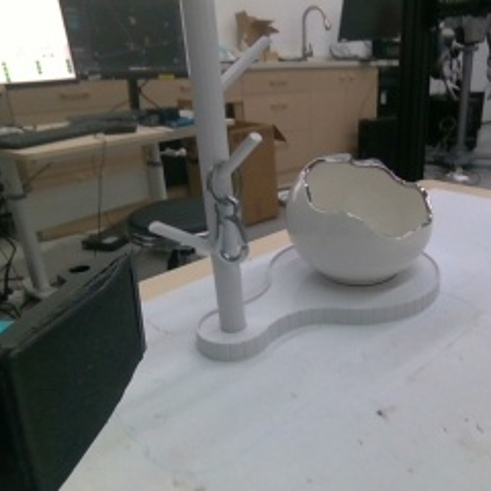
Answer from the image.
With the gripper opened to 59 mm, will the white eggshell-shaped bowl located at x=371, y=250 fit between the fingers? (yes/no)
no

